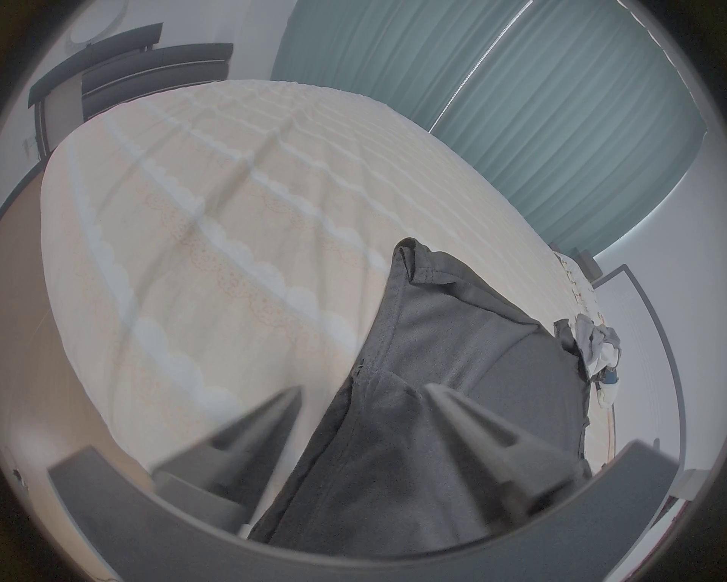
Who's farther from the camera here, pixel (459, 215) or pixel (238, 391)?
=> pixel (459, 215)
I want the depth gap: how far behind pixel (367, 430) is pixel (272, 163) in centimeters?
=> about 8.6 cm
Work out how far pixel (359, 305) is from pixel (367, 430). (in centimeters)
=> about 8.1 cm
Tell which is farther away: pixel (322, 456) or pixel (285, 233).
=> pixel (285, 233)
